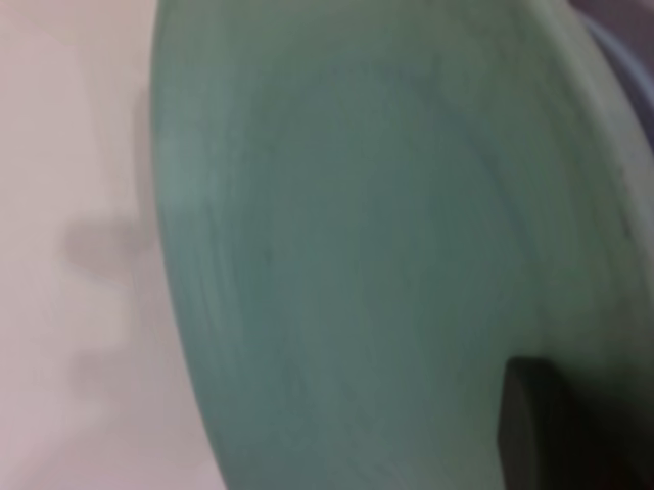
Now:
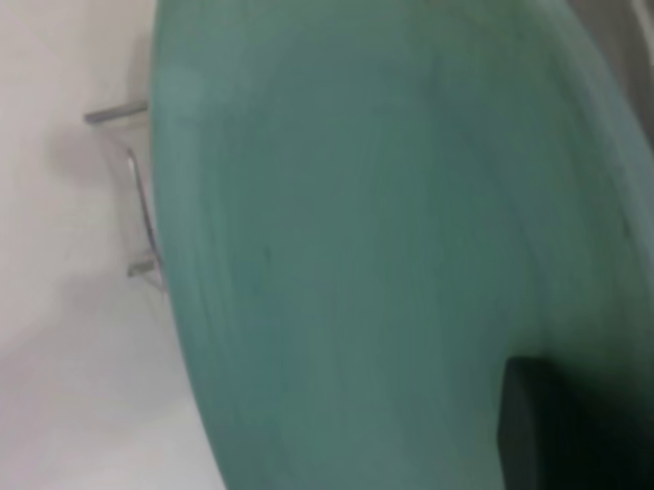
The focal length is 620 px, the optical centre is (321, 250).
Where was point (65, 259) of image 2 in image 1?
hidden
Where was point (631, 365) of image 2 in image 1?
on the gripper
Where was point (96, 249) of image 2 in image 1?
hidden
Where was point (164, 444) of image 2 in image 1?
out of view
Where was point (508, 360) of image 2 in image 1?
on the gripper
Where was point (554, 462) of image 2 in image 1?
on the gripper
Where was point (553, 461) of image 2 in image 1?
on the gripper
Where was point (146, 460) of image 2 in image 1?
out of view
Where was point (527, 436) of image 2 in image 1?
on the gripper
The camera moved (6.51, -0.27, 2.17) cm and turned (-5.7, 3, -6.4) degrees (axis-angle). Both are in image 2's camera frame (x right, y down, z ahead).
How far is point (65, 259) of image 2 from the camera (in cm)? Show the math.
In image 1: hidden, so can't triangulate
Depth: about 34.6 cm
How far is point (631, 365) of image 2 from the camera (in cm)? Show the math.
In image 1: it moves with the camera, so can't triangulate
Depth: about 10.7 cm
